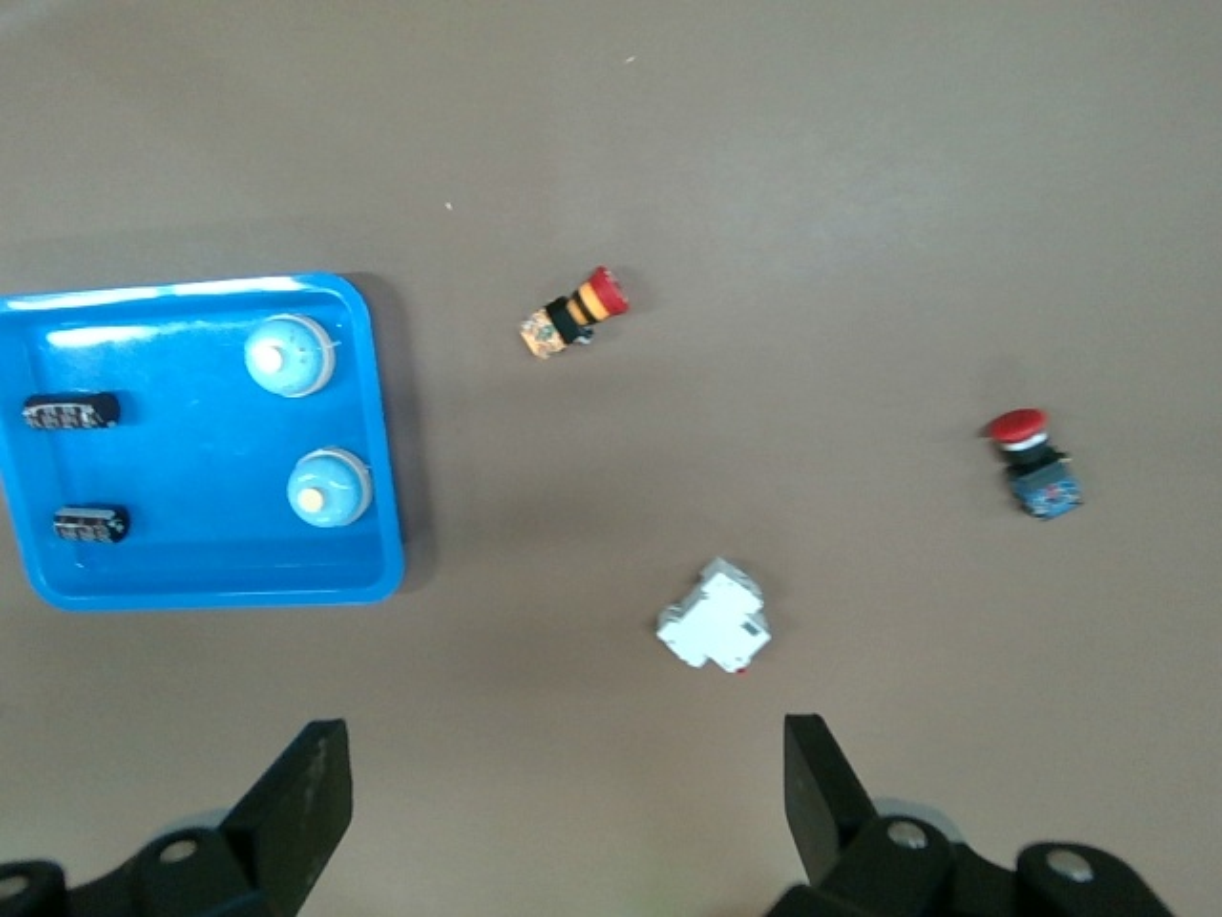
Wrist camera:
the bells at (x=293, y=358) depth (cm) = 55
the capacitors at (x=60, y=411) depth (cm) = 58
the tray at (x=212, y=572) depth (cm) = 63
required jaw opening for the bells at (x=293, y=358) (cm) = 6
